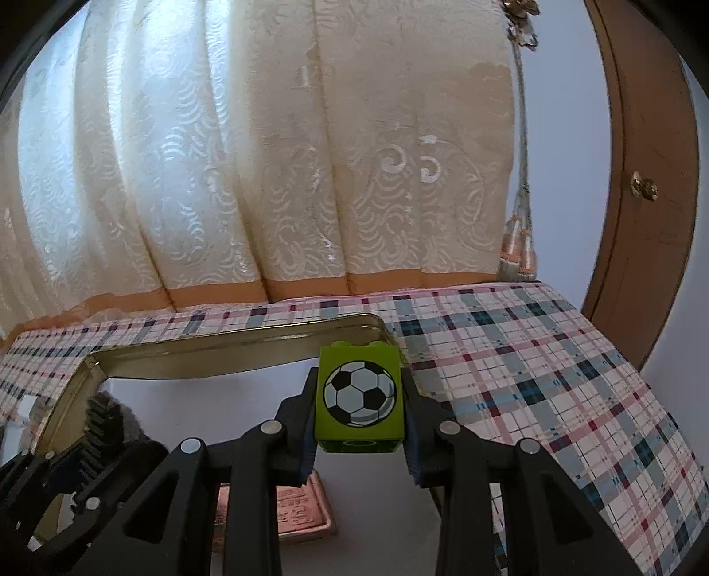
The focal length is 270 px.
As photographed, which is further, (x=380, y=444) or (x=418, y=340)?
(x=418, y=340)

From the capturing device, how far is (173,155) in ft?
0.67

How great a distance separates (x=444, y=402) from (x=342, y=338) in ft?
0.31

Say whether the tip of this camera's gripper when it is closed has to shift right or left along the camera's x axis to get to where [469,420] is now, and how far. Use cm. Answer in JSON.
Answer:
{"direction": "right", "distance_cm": 8.0}

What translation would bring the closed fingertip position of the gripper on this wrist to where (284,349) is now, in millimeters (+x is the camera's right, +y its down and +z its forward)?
(-59, -1, 81)

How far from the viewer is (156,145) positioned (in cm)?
19.5

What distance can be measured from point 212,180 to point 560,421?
38.9 cm

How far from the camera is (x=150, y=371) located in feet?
0.63

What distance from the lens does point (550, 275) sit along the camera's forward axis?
1.351 feet

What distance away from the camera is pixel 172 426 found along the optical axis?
0.528ft

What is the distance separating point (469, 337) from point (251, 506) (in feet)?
0.81

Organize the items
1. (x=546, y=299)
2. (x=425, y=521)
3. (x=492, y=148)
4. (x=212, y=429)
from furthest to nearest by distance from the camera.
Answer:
(x=546, y=299) > (x=492, y=148) > (x=212, y=429) > (x=425, y=521)

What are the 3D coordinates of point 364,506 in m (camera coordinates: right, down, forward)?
(0.004, 0.113, 0.122)

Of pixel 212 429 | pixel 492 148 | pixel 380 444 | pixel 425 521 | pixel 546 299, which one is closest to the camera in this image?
pixel 380 444

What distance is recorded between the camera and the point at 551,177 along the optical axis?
315mm

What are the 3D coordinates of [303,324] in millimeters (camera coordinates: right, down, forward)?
(-42, 15, 206)

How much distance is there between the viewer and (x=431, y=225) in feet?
0.95

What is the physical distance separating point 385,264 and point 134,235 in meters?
0.33

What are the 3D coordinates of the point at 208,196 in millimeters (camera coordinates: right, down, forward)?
(-159, -115, 241)

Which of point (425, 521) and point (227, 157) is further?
point (227, 157)

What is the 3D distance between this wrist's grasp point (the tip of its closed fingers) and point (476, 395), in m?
0.12

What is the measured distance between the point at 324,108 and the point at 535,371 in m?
0.31

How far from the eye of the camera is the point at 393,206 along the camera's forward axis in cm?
27.2

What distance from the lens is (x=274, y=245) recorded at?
293 mm

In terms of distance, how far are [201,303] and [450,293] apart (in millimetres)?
321

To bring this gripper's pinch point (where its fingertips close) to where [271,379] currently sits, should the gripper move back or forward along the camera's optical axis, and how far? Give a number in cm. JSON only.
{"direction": "forward", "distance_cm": 7.5}
